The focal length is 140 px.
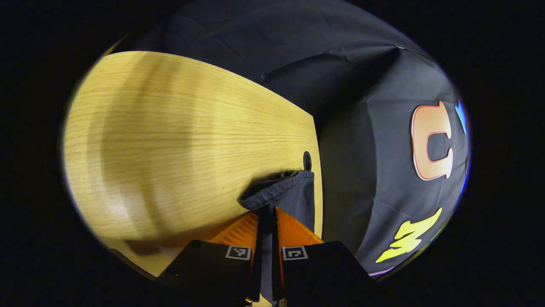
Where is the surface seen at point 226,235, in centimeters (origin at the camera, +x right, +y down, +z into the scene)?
(-3.5, 7.1, 8.6)

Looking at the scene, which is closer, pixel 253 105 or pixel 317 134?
pixel 253 105

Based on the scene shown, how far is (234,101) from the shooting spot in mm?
132

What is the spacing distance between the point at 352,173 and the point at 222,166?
1.275 feet

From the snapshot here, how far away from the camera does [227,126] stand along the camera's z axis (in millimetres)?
124

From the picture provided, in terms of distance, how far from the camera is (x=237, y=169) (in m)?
0.131

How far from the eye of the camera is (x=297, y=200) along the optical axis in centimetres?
20.7

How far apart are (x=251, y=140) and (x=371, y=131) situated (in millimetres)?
360

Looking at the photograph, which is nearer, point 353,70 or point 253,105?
point 253,105

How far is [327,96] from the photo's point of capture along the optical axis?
1.240 feet

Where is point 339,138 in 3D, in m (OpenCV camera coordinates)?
(0.211, -0.063, 0.377)

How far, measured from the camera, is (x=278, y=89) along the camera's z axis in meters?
0.462

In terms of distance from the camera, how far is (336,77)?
340mm

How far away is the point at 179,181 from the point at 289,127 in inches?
8.09

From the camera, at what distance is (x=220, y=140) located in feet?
0.380

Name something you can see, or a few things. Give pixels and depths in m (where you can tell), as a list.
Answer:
- wooden table (179, 145): 0.083 m
- dark blue jeans (286, 192)

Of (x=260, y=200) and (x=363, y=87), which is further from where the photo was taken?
(x=363, y=87)

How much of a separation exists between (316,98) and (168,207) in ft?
1.558
